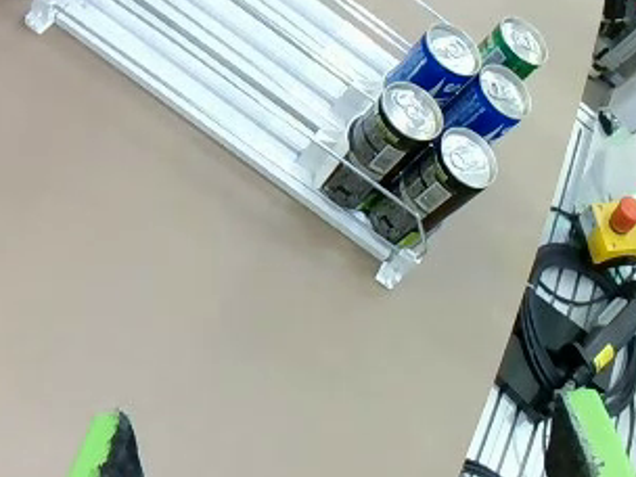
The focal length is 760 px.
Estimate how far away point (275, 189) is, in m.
0.62
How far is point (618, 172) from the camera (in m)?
1.01
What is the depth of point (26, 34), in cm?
58.6
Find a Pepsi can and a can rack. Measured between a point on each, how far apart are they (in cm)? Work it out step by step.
Pepsi can: pixel (442, 61), depth: about 56.7 cm
Can rack: pixel (224, 26), depth: about 67.4 cm
Offset across the image: about 18.3 cm
Depth offset = 67.4 - 56.7 = 10.7 cm
Distance = sqrt(offset across the image^2 + depth offset^2) = sqrt(18.3^2 + 10.7^2) = 21.2 cm
